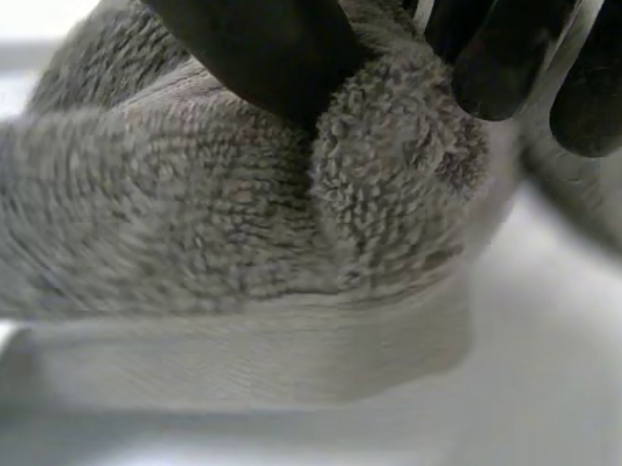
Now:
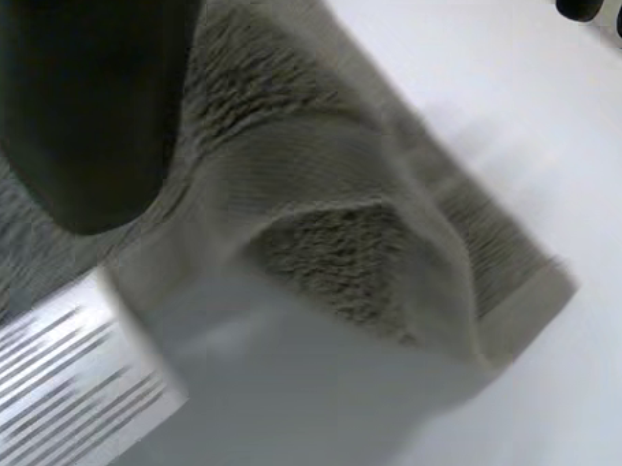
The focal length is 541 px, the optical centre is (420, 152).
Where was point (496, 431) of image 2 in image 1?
out of view
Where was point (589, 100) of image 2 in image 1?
out of view
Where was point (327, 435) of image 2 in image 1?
out of view
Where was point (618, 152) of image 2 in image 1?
out of view
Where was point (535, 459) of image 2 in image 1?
out of view
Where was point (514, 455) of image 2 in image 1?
out of view
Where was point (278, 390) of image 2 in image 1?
out of view
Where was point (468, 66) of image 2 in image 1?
out of view
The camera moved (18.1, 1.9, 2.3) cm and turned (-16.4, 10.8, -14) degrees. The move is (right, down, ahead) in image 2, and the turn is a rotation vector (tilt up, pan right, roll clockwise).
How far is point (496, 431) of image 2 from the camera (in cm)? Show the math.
In image 1: out of view, so can't triangulate
Estimated depth ≈ 28.1 cm
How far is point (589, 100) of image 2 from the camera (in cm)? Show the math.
In image 1: out of view, so can't triangulate
Estimated depth ≈ 48.6 cm
